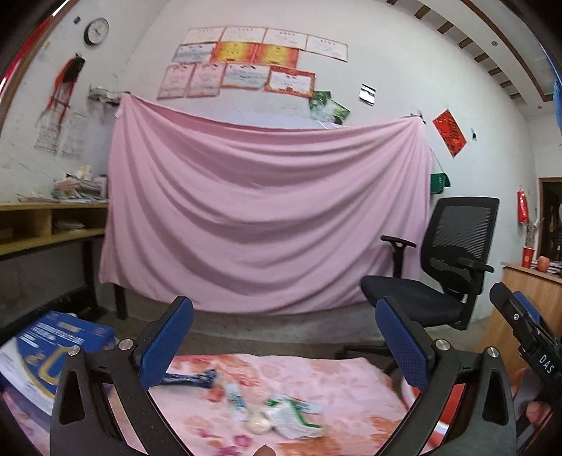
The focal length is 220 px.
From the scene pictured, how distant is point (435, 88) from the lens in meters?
1.084

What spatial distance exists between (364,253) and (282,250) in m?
0.429

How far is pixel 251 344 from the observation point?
1124 millimetres

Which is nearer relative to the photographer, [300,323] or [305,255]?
[305,255]

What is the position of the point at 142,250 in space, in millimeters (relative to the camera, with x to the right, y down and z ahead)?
(-705, 67, 919)

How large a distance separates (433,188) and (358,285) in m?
0.751

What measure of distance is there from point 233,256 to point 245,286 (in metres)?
0.160

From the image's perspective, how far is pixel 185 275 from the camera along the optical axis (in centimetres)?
98.5

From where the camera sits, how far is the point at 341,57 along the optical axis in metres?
1.004

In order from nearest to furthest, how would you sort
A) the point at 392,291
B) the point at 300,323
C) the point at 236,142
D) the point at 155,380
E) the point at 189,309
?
the point at 155,380 < the point at 189,309 < the point at 392,291 < the point at 236,142 < the point at 300,323

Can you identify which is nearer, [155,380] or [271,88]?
[155,380]

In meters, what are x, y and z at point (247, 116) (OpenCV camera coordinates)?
(-0.182, -0.638, 1.005)

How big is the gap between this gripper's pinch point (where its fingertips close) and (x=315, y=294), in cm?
98.8

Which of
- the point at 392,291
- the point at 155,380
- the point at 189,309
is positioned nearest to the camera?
the point at 155,380

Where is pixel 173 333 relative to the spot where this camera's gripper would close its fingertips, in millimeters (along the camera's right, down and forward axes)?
(-48, 7, -51)

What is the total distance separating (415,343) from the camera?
2.47 inches

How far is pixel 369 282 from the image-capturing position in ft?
2.955

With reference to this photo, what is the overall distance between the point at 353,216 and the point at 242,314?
76.5 cm

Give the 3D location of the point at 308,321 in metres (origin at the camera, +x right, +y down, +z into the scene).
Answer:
(0.152, 0.487, 1.170)

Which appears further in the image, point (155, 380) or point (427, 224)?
point (427, 224)

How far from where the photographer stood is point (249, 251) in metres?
1.023

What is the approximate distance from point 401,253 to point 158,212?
1252 millimetres

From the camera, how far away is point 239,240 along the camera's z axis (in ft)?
3.328

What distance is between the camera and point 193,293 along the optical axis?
3.252ft

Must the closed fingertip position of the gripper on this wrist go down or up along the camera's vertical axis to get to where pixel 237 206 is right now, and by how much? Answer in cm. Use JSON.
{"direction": "up", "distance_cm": 18.0}

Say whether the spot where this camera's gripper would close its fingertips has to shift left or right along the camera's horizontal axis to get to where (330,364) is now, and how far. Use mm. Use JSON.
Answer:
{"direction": "right", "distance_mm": 93}

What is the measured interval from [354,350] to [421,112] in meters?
1.618
